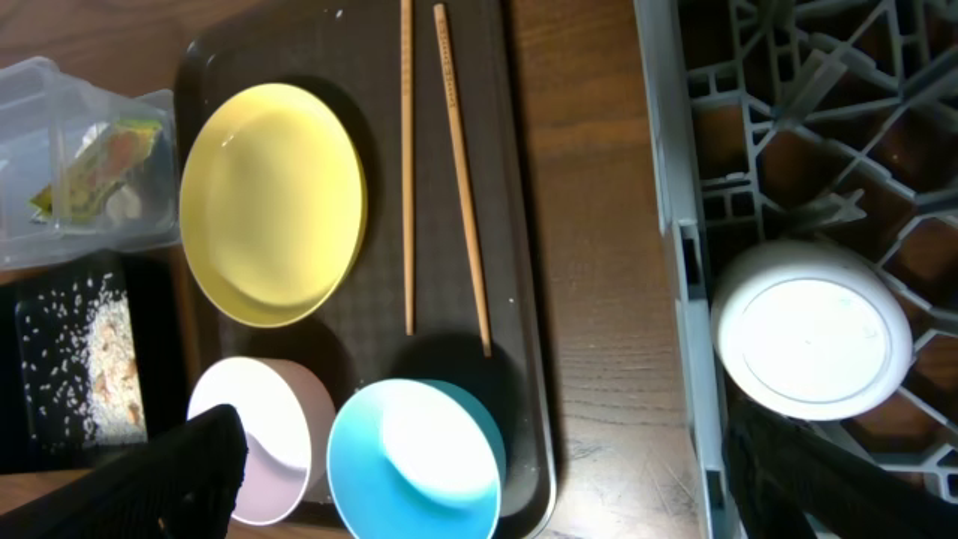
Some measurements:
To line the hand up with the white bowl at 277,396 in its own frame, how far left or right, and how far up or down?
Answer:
You'd move 15.3cm to the left and 17.4cm down.
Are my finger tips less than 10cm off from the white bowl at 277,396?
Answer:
No
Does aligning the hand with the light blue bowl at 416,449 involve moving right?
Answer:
No
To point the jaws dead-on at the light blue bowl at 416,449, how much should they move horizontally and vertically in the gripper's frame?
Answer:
You'd move 4.2cm to the left and 18.8cm down.
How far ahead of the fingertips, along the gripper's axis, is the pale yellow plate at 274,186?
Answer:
Close to 30.3cm.
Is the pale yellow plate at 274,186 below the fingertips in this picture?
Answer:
No.
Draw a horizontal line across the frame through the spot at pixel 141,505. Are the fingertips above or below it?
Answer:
In the frame, the fingertips are above the spot at pixel 141,505.
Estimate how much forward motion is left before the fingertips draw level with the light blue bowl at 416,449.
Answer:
18.6cm along the approach axis.
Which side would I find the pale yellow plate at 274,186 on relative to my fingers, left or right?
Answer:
Easy: left.
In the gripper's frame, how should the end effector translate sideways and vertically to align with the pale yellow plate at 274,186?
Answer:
You'd move 16.1cm to the left and 3.0cm down.
